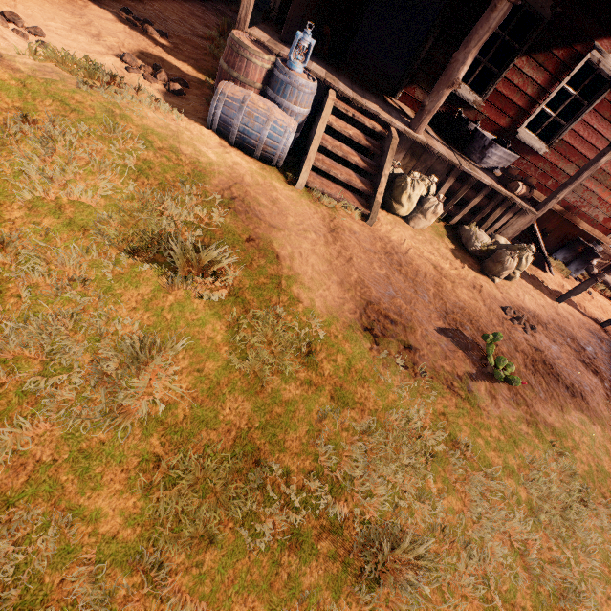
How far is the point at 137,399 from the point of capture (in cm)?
211

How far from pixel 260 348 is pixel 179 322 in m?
0.67

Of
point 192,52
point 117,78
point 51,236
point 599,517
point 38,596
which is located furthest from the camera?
point 192,52

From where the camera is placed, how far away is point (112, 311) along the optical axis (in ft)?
7.27

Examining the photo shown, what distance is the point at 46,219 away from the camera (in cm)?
235

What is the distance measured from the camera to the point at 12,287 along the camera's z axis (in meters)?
2.10

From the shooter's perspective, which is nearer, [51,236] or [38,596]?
[38,596]

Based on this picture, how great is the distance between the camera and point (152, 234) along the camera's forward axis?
2.57m

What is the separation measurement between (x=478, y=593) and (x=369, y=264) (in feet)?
10.3

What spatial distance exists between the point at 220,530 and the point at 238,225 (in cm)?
255

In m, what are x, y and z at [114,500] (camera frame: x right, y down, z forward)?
(-1.18, 1.20, 1.88)

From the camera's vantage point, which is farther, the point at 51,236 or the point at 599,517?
the point at 599,517

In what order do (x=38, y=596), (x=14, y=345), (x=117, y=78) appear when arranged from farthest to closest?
(x=117, y=78)
(x=14, y=345)
(x=38, y=596)

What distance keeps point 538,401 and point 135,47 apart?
739 cm

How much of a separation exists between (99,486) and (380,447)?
205 centimetres

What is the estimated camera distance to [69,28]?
3.89 metres

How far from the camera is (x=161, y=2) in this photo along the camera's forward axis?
242 inches

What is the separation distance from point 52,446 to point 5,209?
1.74 m

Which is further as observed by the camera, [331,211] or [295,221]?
[331,211]

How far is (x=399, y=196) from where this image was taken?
505 cm

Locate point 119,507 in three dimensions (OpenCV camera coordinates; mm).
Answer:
(-1138, 1230, 1868)

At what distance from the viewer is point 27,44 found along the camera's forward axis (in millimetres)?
3204

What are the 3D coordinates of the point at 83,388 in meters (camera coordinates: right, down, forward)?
(-1.46, 0.55, 2.02)
